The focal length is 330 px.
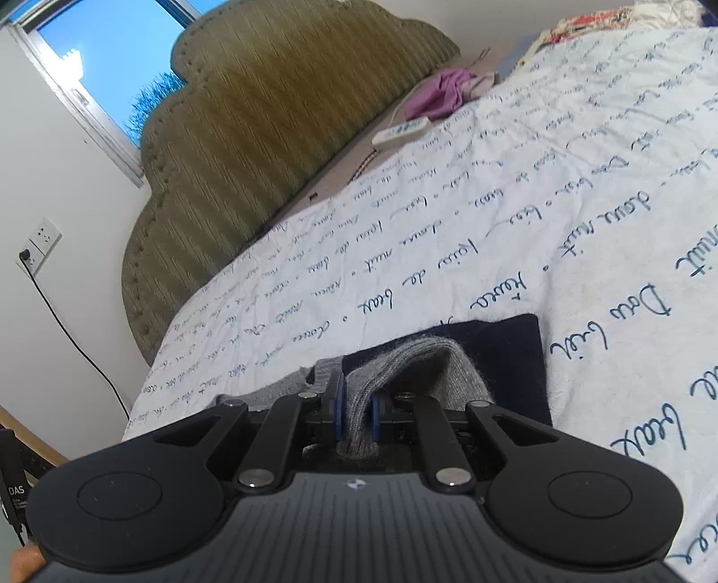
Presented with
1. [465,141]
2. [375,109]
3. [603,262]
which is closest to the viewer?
[603,262]

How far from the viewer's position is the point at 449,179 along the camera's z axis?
0.372 m

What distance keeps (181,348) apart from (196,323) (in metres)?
0.064

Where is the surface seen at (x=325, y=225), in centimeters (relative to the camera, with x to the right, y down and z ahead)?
(-4.8, -11.7, 52.1)

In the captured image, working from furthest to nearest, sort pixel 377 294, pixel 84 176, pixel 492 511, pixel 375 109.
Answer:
pixel 375 109
pixel 84 176
pixel 377 294
pixel 492 511

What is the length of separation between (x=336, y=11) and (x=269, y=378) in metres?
1.560

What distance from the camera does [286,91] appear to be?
1.009m

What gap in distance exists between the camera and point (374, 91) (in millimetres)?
1220

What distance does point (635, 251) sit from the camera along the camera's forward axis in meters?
0.153

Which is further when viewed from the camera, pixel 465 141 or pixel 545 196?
pixel 465 141

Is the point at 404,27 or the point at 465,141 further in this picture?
the point at 404,27

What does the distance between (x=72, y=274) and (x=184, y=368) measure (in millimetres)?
614

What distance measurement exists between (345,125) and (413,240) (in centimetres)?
103.4

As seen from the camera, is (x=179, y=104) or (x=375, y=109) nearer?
(x=179, y=104)

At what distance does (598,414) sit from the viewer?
122 millimetres

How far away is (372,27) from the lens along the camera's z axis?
46.87 inches

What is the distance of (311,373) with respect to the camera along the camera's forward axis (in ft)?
0.869

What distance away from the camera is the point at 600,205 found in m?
0.194

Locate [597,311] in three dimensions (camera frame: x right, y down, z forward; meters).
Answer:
(0.137, 0.007, 0.154)

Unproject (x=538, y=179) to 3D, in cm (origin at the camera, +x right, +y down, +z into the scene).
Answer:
(17.1, -11.2, 26.5)

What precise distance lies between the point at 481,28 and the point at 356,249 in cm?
193.3

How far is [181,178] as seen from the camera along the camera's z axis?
86.2 cm

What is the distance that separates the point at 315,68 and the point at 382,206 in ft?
3.294
